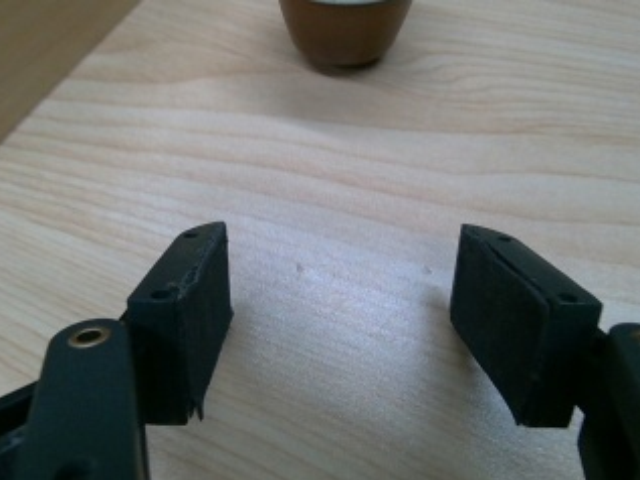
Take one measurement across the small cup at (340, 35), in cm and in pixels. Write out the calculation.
True size ≈ 3.5 cm
Edge pixels: (291, 35), (396, 35)
Size in pixels = 396 − 291 = 105 px
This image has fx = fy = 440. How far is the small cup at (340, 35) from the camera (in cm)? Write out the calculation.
Depth = focal length × true size / size in pixels = 440 × 3.5 / 105 = 14.7 cm
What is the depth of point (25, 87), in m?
0.143
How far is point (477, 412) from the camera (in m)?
0.097
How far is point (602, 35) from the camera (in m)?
0.161
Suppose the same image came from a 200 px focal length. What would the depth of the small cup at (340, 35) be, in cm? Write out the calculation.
Depth = focal length × true size / size in pixels = 200 × 3.5 / 105 = 6.7 cm
